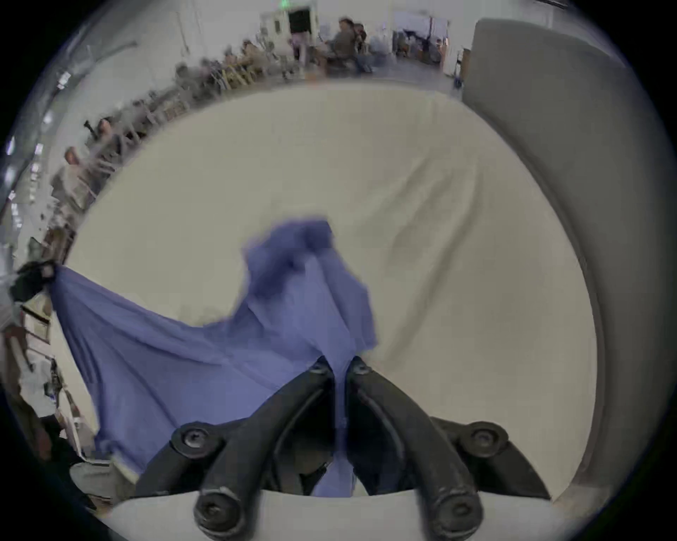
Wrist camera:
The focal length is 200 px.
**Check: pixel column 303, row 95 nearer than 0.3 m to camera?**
nope

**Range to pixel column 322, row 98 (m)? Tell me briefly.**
Around 0.60 m.

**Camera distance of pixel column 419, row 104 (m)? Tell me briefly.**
About 0.57 m.

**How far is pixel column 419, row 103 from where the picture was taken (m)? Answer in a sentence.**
Pixel column 419, row 103 sits about 0.57 m away.

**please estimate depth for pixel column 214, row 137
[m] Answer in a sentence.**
The depth is 0.53 m.

